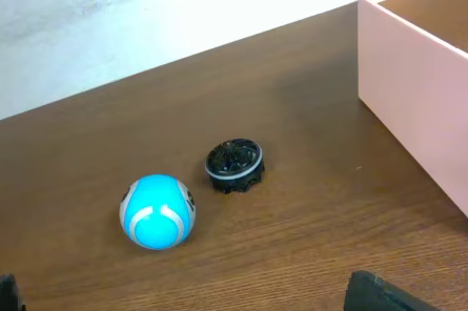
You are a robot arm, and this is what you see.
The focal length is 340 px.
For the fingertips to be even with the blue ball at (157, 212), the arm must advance 14 centimetres.
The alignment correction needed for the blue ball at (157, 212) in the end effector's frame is 2 centimetres to the left and 7 centimetres down.
